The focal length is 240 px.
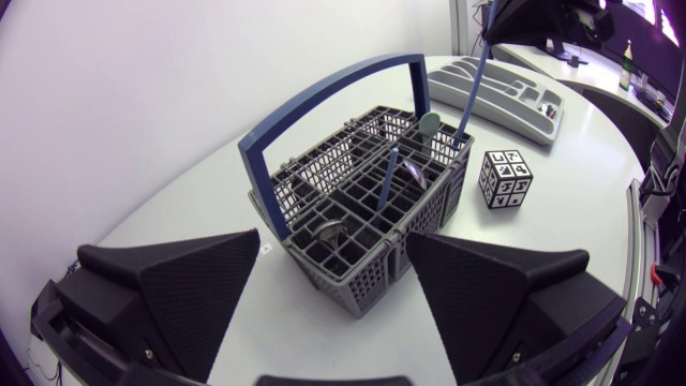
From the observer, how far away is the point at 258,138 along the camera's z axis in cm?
14.7

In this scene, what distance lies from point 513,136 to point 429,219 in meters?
0.342

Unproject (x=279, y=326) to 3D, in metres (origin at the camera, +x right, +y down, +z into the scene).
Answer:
(-0.064, 0.180, 0.244)

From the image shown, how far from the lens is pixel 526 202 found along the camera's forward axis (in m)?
0.285

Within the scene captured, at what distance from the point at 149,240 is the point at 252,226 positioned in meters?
0.261

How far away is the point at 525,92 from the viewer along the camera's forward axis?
1.506ft

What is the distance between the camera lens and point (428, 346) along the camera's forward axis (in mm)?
193

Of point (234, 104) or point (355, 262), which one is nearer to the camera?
point (355, 262)

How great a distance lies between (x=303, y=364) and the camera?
205 millimetres

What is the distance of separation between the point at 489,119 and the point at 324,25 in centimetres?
54.9

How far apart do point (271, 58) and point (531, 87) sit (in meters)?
0.719

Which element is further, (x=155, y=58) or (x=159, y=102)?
(x=159, y=102)

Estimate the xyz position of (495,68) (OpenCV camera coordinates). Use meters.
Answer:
(0.495, -0.324, 0.565)

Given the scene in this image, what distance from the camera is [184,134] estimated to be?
53.2cm

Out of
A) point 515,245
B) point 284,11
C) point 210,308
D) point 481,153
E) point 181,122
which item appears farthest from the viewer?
point 284,11

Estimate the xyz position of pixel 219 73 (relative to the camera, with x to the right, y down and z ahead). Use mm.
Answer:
(-287, -256, 528)

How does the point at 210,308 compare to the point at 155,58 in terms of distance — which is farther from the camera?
the point at 155,58

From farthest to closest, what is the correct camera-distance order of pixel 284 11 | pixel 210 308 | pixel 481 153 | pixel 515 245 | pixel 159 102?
pixel 284 11
pixel 159 102
pixel 481 153
pixel 515 245
pixel 210 308

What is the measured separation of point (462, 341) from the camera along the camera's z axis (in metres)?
0.057

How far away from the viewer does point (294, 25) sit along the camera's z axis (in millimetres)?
597

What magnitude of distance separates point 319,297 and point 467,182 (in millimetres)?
278

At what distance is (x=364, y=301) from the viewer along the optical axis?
21.5cm

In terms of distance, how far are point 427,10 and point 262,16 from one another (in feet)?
2.790
